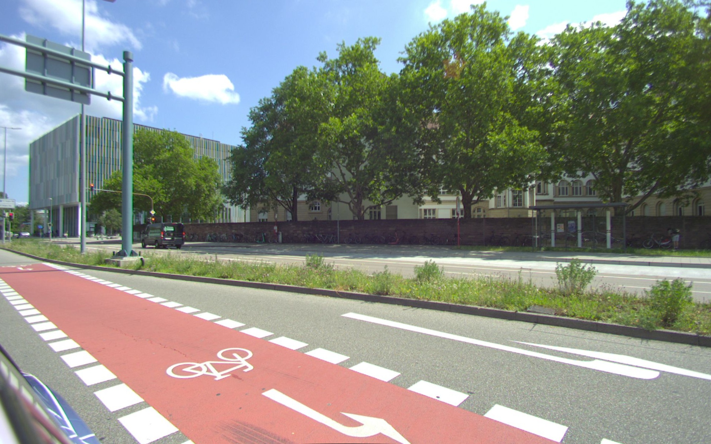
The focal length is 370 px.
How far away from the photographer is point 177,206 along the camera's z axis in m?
61.4

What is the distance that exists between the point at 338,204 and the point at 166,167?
84.5 ft

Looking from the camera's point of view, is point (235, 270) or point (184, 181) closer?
point (235, 270)

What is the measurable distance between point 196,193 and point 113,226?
34255 mm

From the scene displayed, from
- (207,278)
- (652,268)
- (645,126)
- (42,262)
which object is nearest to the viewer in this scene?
(207,278)

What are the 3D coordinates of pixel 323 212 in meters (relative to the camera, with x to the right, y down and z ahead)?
(-4.19, -1.23, 58.91)

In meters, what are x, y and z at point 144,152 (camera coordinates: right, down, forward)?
(-30.65, -9.95, 55.00)

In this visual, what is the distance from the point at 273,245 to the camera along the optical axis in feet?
120

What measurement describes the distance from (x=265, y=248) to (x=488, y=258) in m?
20.1

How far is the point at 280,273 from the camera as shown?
10.3 meters

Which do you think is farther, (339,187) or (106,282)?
(339,187)

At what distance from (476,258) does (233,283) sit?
1456 centimetres

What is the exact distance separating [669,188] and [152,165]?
58665 millimetres

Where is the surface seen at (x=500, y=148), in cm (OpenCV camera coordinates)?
(912, -423, 2240)

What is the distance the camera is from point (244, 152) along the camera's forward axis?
3726cm

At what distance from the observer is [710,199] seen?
40702 millimetres

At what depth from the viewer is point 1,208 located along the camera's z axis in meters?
38.8

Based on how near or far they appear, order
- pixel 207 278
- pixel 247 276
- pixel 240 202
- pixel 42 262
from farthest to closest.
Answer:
1. pixel 240 202
2. pixel 42 262
3. pixel 207 278
4. pixel 247 276

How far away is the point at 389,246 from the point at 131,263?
69.3 feet

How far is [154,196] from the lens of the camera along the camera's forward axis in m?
47.6

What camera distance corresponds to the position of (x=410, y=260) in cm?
2004

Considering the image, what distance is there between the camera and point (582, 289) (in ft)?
20.9
